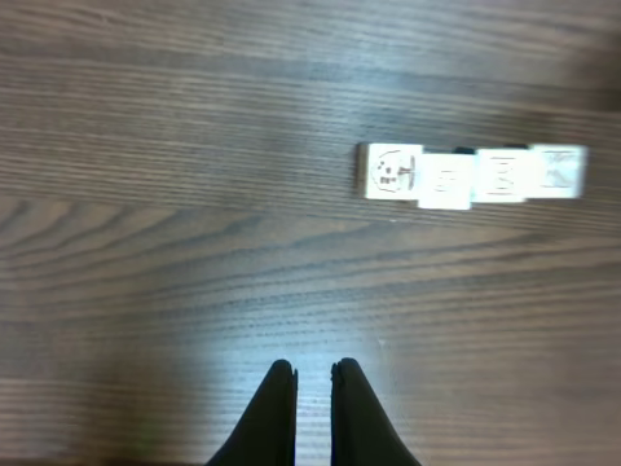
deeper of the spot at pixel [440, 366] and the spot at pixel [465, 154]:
the spot at pixel [440, 366]
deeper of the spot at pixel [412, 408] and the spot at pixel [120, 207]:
the spot at pixel [412, 408]
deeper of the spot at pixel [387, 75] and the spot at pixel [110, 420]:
the spot at pixel [110, 420]
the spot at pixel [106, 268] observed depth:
26 cm
